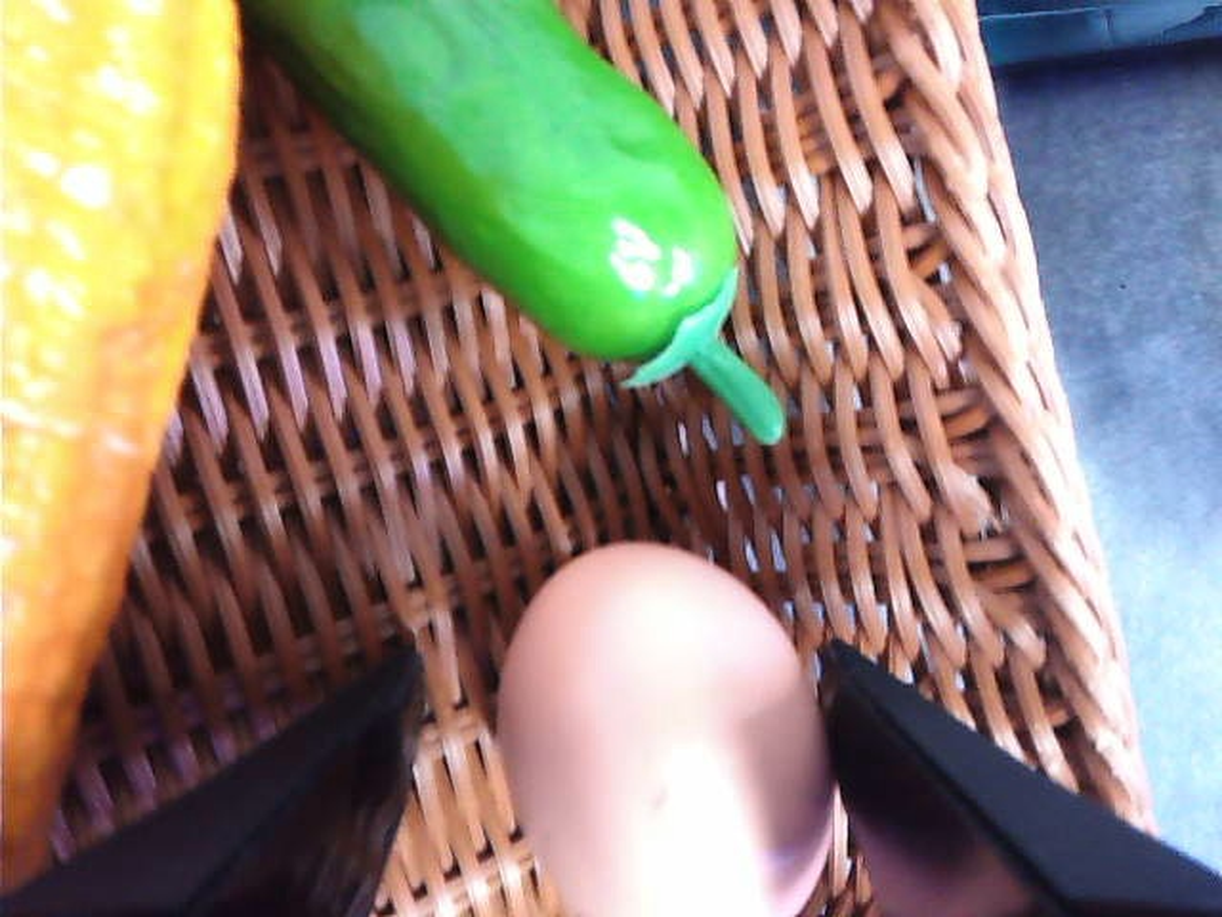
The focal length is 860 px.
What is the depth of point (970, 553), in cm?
12.2
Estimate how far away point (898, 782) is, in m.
0.096
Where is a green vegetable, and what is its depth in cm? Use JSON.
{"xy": [514, 172], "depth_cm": 10.3}
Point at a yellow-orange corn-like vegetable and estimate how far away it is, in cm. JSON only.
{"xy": [75, 383], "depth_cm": 7.8}
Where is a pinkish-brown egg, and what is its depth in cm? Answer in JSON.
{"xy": [659, 736], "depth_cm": 10.1}
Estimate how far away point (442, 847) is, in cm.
13.3
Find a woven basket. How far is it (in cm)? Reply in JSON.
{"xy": [917, 383], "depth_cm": 11.9}
